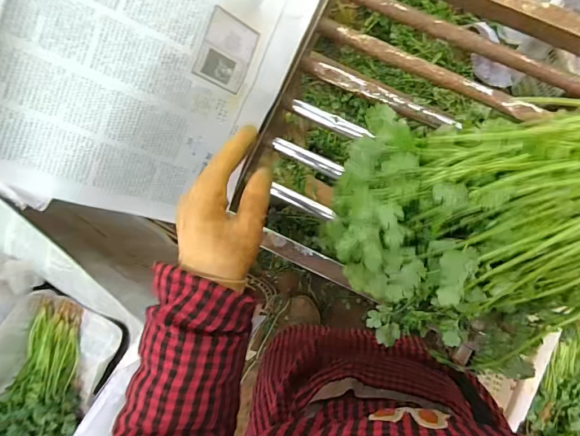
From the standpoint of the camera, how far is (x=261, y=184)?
342mm

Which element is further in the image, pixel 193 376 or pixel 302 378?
pixel 302 378

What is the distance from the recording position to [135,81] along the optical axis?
1.376 feet

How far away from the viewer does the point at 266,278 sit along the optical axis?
129.2cm

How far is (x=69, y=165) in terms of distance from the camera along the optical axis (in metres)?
0.419

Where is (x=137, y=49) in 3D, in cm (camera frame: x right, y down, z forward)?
(-15.3, -17.0, 41.2)

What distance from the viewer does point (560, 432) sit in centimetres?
76.6

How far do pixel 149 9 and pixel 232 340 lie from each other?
337 millimetres

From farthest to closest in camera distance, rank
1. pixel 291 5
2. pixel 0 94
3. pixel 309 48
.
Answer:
pixel 309 48 > pixel 291 5 > pixel 0 94

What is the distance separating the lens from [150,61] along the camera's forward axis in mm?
419

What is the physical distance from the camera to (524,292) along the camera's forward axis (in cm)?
29.1

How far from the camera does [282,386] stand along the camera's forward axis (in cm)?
53.8

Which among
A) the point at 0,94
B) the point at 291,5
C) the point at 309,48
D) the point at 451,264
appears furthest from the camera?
the point at 309,48

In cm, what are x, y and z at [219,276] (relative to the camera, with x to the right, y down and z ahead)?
(-5.6, 4.8, 31.3)

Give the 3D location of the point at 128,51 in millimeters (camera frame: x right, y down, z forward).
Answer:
(-161, -166, 410)

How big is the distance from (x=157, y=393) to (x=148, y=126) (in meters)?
0.277

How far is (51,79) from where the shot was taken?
403 mm

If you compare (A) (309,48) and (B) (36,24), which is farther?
(A) (309,48)

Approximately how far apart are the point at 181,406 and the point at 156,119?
11.66 inches

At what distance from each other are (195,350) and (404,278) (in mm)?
186

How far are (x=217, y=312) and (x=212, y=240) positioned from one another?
0.194 feet

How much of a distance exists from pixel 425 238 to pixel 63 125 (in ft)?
1.207

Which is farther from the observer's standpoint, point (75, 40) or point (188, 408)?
point (75, 40)
